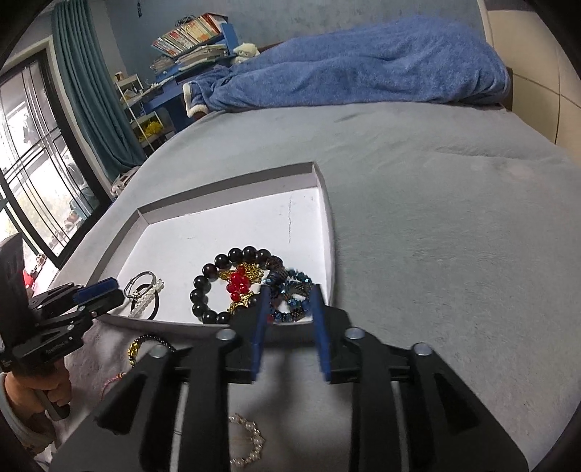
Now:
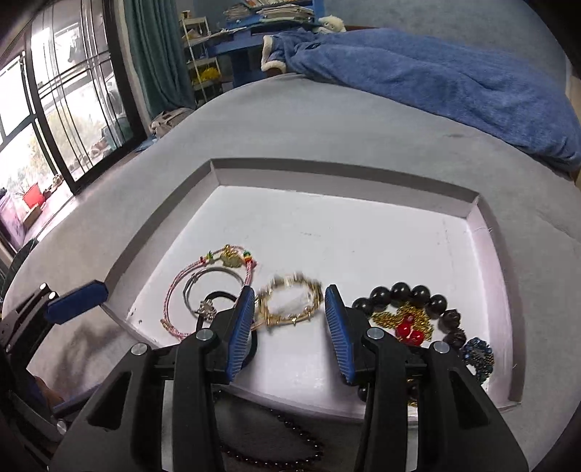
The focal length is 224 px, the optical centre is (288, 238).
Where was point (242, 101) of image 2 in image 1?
[170, 153]
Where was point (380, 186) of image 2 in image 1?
[236, 190]
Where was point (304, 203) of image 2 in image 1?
[193, 220]
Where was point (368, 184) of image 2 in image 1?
[228, 192]
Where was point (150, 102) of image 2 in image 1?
[106, 168]
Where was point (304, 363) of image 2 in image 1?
[180, 312]
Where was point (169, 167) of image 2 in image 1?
[120, 223]
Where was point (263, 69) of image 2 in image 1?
[189, 115]
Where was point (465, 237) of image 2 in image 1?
[311, 202]
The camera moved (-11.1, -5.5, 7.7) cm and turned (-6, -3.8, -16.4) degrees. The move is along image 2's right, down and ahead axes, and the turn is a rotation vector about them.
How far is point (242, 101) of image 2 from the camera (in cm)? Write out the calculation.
Match in image 1: (170, 153)
Lens distortion: too large to triangulate
Estimated depth ≈ 50.8 cm
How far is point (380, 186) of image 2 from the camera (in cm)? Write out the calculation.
Match in image 1: (236, 190)
Lens distortion: too large to triangulate
Estimated depth ≈ 19.4 cm
